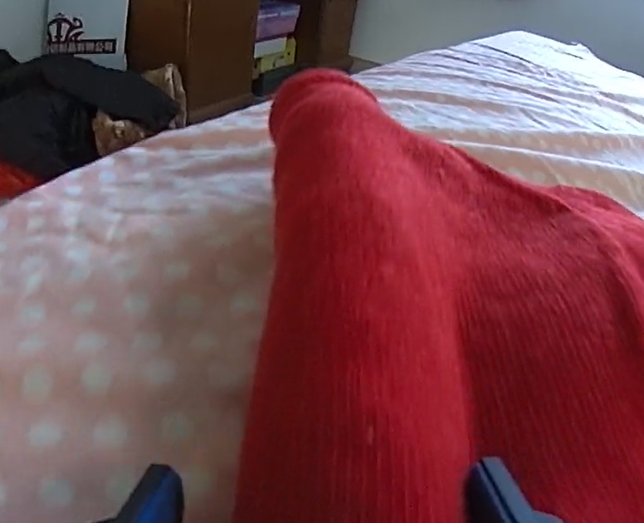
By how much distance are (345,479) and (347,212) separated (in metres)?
0.080

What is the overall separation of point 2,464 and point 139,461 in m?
0.041

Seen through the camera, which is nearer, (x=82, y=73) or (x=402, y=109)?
(x=402, y=109)

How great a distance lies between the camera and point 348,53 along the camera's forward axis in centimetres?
232.7

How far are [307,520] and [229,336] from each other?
0.087 meters

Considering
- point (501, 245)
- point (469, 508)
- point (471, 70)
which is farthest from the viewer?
point (471, 70)

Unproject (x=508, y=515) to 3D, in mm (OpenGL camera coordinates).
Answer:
(35, -46, -81)

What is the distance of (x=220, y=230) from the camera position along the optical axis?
217mm

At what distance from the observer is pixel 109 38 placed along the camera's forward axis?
4.818 feet

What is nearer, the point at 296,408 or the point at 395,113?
the point at 296,408

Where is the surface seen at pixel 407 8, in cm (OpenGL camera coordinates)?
(38.5, 118.1, -212.9)

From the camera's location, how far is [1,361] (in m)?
0.139

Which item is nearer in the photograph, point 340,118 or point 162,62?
point 340,118

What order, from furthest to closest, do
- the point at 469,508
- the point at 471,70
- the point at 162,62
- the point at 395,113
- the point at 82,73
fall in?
the point at 162,62 > the point at 82,73 > the point at 471,70 > the point at 395,113 > the point at 469,508

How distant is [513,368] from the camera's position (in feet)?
0.430

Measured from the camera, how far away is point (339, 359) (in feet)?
0.359

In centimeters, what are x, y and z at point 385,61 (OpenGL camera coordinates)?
(29.7, 95.8, -228.4)

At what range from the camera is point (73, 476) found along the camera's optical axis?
11.5 cm

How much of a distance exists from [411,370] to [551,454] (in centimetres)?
4.6

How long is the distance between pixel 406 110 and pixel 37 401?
0.333 metres

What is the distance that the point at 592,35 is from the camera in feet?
5.846

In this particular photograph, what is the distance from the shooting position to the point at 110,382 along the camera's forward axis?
142 millimetres

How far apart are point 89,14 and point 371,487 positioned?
177.9cm
